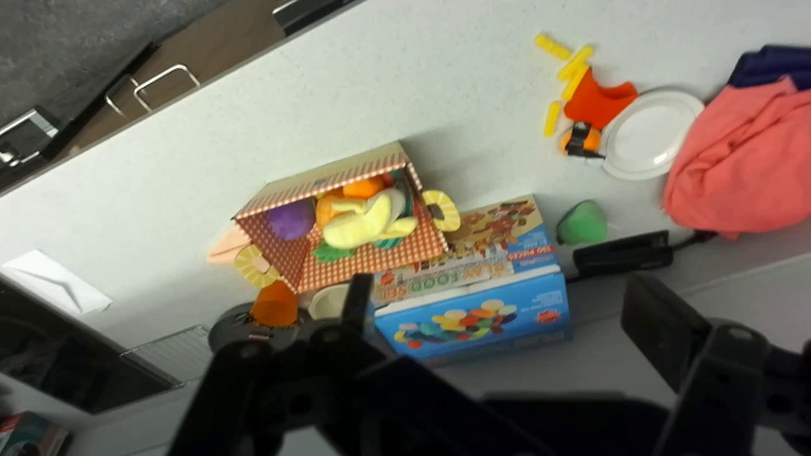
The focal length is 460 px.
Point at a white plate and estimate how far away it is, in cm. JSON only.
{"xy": [656, 135], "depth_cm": 69.4}
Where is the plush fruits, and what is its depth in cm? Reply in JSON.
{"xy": [361, 229], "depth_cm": 61.0}
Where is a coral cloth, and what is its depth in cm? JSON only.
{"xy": [740, 164], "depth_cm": 68.2}
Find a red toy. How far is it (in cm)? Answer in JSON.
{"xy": [592, 104], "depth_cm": 64.2}
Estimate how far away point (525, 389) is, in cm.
80.5
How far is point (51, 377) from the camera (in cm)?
108.9
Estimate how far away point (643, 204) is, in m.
0.79
